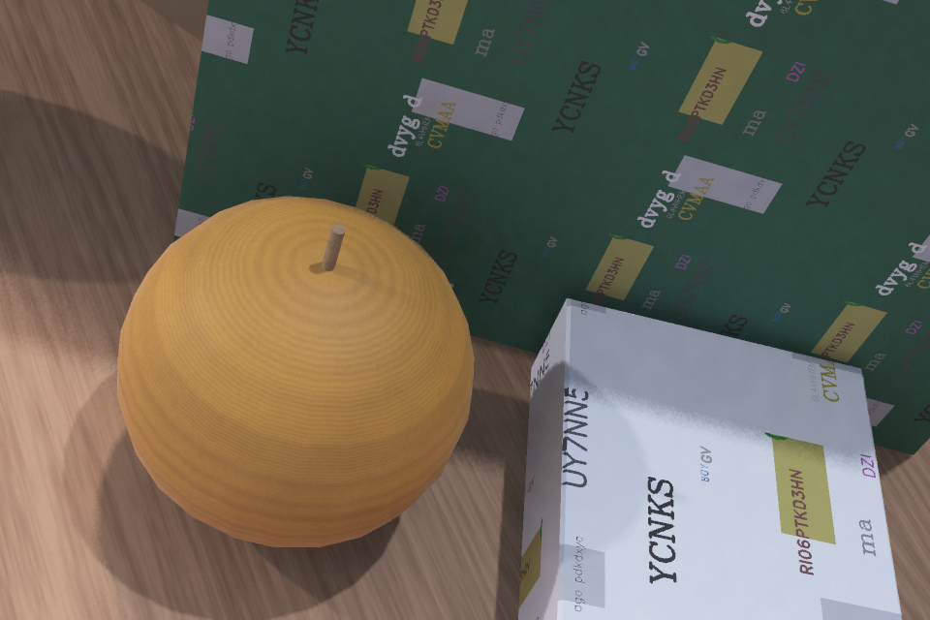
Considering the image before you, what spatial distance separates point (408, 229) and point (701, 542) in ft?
0.313

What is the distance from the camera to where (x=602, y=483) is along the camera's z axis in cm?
27.0

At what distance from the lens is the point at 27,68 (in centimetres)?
34.3

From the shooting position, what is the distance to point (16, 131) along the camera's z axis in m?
0.328

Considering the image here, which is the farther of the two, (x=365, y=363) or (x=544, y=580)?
(x=544, y=580)

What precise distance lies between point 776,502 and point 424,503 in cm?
7.6

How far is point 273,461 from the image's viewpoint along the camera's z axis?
0.232 m

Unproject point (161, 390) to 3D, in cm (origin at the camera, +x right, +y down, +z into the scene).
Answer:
(-5.5, 1.5, 23.6)

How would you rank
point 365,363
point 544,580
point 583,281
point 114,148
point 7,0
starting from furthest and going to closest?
point 7,0
point 114,148
point 583,281
point 544,580
point 365,363

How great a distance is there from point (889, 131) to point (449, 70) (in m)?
0.089

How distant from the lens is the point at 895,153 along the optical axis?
0.872 ft

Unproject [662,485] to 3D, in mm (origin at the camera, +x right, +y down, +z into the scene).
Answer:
(41, 37, 274)

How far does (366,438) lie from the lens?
0.234 m

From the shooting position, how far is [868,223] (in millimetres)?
281

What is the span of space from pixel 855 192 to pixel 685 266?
4.2 cm

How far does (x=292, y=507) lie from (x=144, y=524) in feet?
0.158

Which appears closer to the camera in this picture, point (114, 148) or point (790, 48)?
point (790, 48)

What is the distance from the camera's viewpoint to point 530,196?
28.7 cm

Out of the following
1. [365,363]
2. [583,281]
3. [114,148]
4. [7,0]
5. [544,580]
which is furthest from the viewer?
[7,0]

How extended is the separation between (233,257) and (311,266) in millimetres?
14

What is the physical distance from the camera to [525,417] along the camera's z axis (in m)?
0.313

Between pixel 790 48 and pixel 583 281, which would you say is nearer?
pixel 790 48

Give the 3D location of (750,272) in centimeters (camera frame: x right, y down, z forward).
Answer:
(6.5, -0.8, 29.6)
